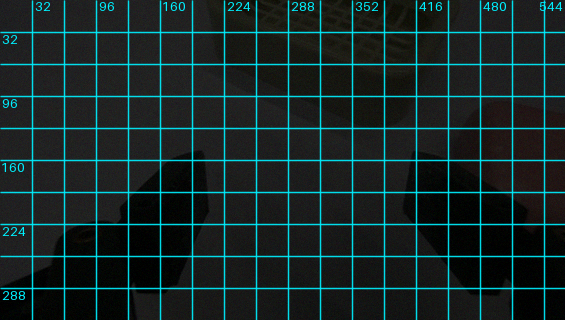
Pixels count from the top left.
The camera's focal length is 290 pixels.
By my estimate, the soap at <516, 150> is one hundred three millimetres from the camera.
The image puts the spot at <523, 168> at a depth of ninety-nine millimetres.
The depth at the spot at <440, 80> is one hundred sixty-four millimetres.
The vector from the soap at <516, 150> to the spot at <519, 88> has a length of eighty-two millimetres.
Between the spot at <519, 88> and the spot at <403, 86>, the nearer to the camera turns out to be the spot at <403, 86>.
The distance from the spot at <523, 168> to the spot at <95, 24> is two hundred fifty-seven millimetres.
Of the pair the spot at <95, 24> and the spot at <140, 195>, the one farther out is the spot at <95, 24>.
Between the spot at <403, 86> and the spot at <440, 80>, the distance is fifty-four millimetres.
